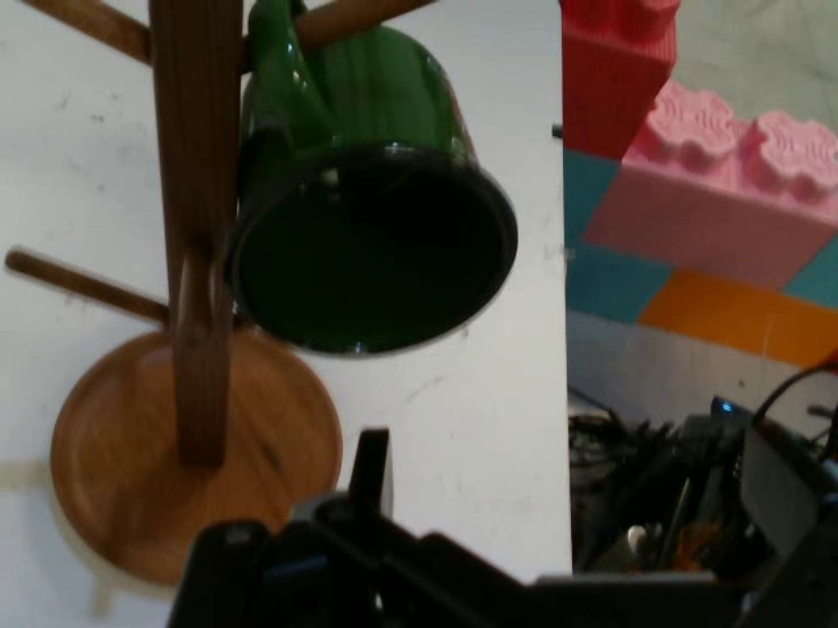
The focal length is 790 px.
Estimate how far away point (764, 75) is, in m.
1.745
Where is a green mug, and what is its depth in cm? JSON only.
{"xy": [373, 238], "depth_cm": 29.5}
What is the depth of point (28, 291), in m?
0.480
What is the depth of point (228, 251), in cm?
23.1
